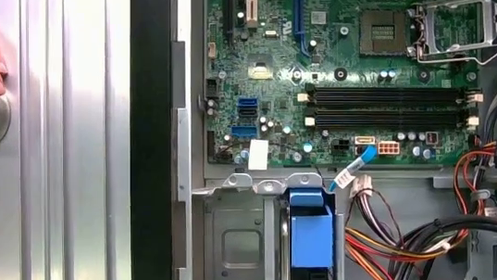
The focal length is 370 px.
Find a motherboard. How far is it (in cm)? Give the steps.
Position in the image: (324, 70)
Endpoints: (205, 60), (478, 60)
Span in the image = 478 - 205 = 273 px
True span ≈ 24.5 cm
Depth = focal length × true span / span in the image = 370 × 24.5 / 273 = 33.2 cm
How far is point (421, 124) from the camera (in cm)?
32.3
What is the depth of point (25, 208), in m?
0.340
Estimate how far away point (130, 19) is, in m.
0.168
